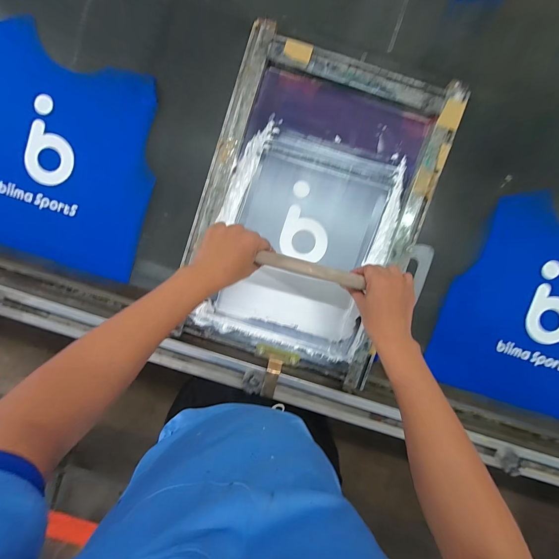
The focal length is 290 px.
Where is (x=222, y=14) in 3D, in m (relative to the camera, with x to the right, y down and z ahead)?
(-0.104, -0.480, 0.521)

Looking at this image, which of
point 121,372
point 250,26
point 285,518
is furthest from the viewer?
point 250,26

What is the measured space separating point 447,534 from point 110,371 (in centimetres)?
39.1

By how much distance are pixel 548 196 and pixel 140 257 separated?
773 millimetres

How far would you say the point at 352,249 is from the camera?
55.3cm

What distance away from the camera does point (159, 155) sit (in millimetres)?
526

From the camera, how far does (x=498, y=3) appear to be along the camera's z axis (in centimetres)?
52.8

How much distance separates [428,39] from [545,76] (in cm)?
22.9

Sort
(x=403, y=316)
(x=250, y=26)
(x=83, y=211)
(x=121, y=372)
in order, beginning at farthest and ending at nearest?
1. (x=83, y=211)
2. (x=250, y=26)
3. (x=403, y=316)
4. (x=121, y=372)

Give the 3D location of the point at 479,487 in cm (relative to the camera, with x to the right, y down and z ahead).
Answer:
(21.4, 22.3, 30.7)

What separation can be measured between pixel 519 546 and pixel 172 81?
2.585ft

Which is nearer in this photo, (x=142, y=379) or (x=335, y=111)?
(x=335, y=111)

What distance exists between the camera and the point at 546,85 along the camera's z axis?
1.749 ft

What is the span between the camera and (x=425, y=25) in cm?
53.3

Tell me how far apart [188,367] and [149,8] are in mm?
661

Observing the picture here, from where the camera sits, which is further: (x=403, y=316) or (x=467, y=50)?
(x=467, y=50)

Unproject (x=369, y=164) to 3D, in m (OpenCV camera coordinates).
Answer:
(0.169, -0.216, 0.540)

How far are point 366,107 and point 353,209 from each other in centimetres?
18.4

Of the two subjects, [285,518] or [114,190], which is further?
[114,190]

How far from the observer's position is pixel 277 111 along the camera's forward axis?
0.536 m

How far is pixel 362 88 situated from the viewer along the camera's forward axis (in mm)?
511

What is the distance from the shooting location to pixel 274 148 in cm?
54.1

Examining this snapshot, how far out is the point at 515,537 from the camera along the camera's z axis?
28.0cm
